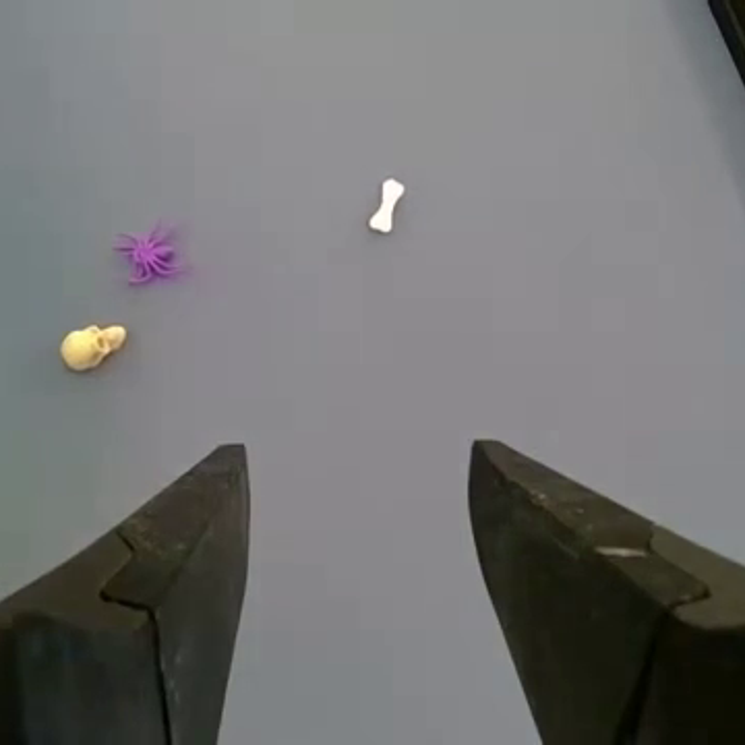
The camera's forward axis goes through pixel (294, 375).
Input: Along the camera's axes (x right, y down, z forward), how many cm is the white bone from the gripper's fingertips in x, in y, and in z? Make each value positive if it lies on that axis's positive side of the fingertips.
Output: [3.3, -9.2, 18.5]
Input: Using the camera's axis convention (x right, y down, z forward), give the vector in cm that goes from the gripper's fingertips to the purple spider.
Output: [-6.9, -6.9, 17.0]
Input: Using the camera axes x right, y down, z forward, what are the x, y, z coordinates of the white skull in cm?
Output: [-7.6, -1.1, 25.7]
